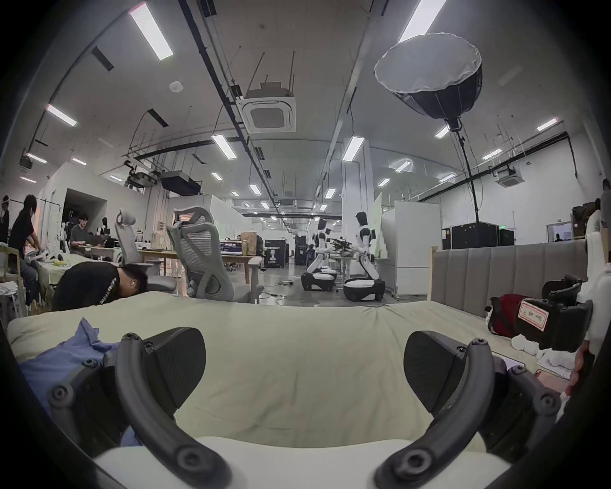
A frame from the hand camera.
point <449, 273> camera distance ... 0.86 m
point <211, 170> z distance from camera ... 8.04 m
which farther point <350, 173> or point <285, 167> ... Point <285, 167>
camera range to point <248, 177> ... 8.40 m
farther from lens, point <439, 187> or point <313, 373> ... Point <439, 187>
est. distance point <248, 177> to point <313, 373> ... 9.30 m
